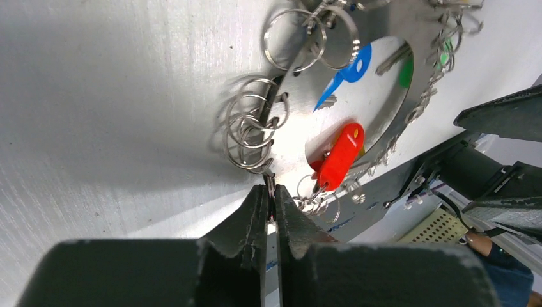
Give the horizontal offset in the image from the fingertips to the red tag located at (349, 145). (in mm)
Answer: right: 48 mm
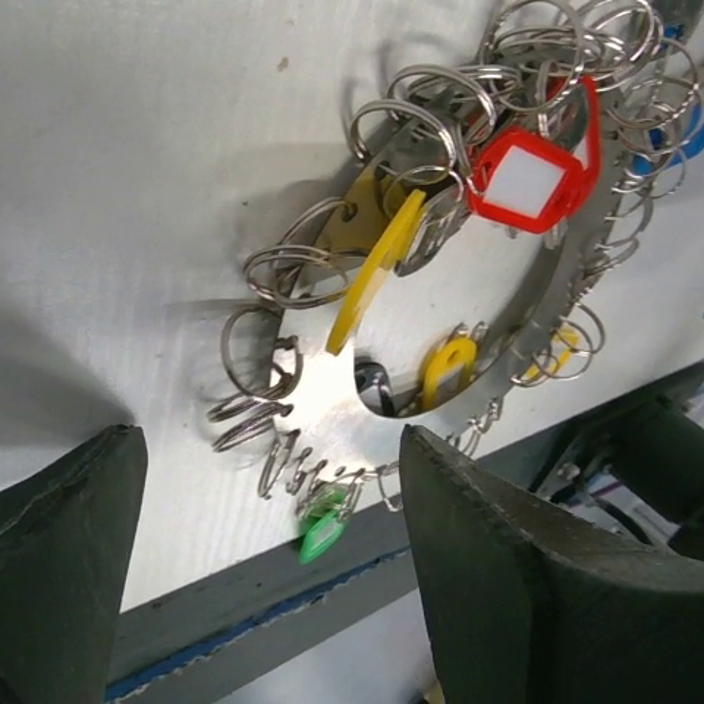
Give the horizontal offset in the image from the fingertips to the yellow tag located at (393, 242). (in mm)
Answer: right: 28 mm
